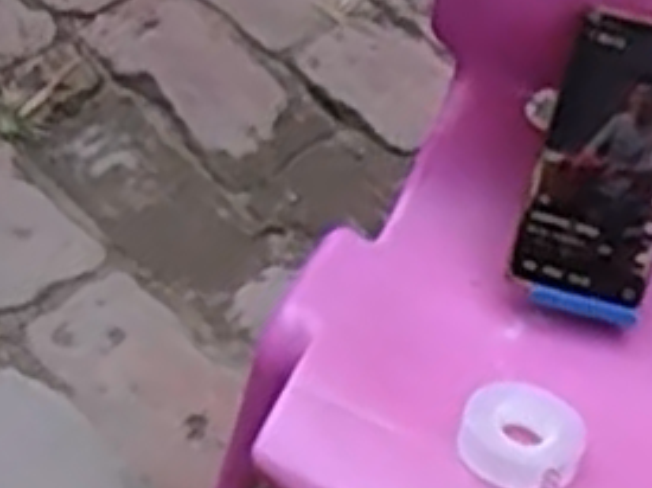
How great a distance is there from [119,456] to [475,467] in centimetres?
35.1

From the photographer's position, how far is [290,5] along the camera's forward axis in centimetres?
129.2

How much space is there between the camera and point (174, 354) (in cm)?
106.5

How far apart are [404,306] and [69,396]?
1.153ft

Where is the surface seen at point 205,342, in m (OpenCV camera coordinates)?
(-0.091, 0.074, 1.071)

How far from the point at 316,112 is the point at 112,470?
14.84 inches

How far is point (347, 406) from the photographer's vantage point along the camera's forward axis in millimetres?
754

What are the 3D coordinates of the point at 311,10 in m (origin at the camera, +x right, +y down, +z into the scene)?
(-0.013, -0.211, 1.286)

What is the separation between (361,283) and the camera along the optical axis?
807mm

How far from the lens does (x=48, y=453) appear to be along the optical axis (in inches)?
39.39

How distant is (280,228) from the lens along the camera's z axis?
1149 mm

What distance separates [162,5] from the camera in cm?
128.8

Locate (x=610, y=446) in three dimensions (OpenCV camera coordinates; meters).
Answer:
(0.143, 0.102, 0.745)

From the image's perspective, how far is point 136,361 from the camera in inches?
42.02

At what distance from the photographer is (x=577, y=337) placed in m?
0.801

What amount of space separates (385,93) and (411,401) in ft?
1.671

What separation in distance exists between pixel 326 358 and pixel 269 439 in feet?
0.198

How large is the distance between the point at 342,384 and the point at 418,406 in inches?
1.61
